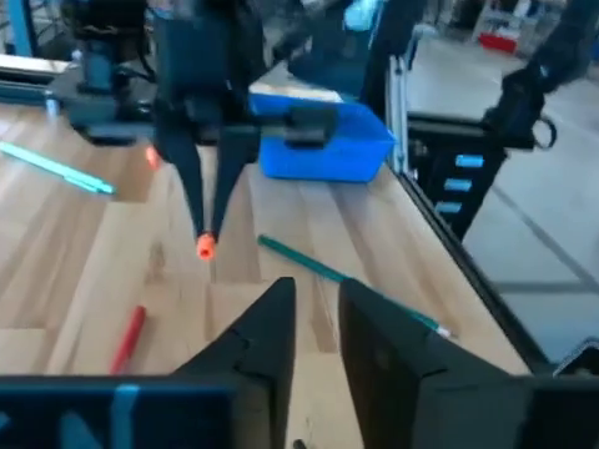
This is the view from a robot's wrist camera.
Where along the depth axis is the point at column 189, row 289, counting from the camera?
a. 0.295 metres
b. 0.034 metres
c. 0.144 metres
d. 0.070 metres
a.
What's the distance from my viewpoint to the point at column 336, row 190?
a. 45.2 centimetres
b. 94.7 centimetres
a.
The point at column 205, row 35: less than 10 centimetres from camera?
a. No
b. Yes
a.
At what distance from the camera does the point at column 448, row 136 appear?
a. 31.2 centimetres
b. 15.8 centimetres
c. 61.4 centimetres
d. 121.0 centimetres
c.
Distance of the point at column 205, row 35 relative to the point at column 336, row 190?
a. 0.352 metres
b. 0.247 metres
b.
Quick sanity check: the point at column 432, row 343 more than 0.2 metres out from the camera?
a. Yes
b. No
b.
